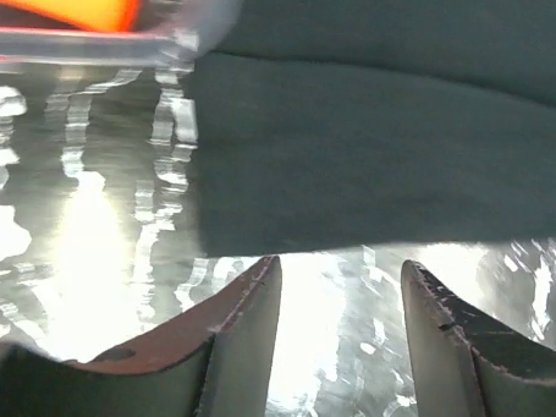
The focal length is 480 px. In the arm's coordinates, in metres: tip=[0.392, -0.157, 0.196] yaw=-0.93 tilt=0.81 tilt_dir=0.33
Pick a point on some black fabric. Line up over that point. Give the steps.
Black fabric: pixel (445, 76)
Going straight down, the gripper lands at: (259, 213)
Offset right in the image ≈ 0.136 m
Offset up in the image ≈ 0.099 m
Image right, in the arm's axes = (cos(yaw), sin(yaw)) = (cos(-0.93), sin(-0.93)) = (0.598, -0.802)
Image up, in the arm's axes = (-sin(yaw), cos(yaw)) = (0.802, 0.598)
Move = offset right × image right + offset up × image up = 0.136 × (0.598, -0.802) + 0.099 × (0.802, 0.598) = (0.161, -0.050) m
Target = tip + move = (0.392, -0.157) + (0.161, -0.050) = (0.553, -0.207) m
Length of the move = √(0.161² + (-0.050)²) = 0.169 m
Lined up before the move (within 0.02 m)? 0.169 ≥ 0.02, so no
